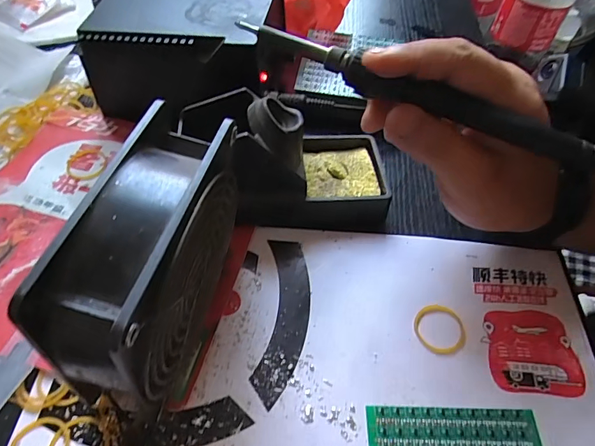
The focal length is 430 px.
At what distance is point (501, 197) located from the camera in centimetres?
23.5

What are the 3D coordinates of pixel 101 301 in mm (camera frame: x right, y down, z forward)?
(-73, 29, 158)

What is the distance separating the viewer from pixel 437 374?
10.08 inches

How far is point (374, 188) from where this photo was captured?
31.8 centimetres

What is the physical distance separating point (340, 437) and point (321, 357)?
0.146 feet

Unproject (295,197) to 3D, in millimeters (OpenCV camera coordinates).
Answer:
(-1, -18, 300)

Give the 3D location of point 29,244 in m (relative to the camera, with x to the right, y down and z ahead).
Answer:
(-0.176, 0.014, 0.279)

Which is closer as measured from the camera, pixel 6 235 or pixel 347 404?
pixel 347 404

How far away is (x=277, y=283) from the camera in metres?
0.289

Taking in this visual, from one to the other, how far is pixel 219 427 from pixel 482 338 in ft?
0.546

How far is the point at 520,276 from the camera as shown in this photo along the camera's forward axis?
30.1 centimetres

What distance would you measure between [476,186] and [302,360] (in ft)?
0.456

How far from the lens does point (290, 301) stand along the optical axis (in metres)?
0.283

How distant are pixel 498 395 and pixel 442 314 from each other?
54mm

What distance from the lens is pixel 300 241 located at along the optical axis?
311mm

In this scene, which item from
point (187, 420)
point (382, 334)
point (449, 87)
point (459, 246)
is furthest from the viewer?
point (459, 246)

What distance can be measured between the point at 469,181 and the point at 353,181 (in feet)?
0.347

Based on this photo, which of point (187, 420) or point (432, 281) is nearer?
point (187, 420)

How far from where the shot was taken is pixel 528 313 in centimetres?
28.3

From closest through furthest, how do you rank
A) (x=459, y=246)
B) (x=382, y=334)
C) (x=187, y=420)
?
(x=187, y=420), (x=382, y=334), (x=459, y=246)

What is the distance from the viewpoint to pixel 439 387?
0.251 m

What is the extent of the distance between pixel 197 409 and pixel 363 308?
0.385 ft

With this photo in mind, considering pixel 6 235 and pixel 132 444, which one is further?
pixel 6 235
